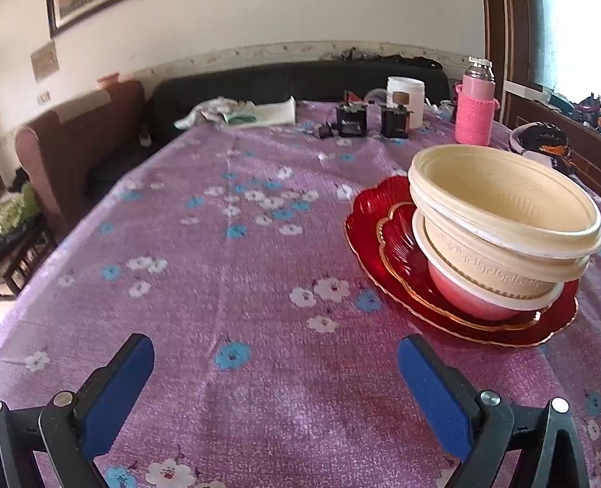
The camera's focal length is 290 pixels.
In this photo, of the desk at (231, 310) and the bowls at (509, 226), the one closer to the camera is the bowls.
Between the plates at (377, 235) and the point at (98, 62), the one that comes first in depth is the plates at (377, 235).
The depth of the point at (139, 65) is 145.3 centimetres.
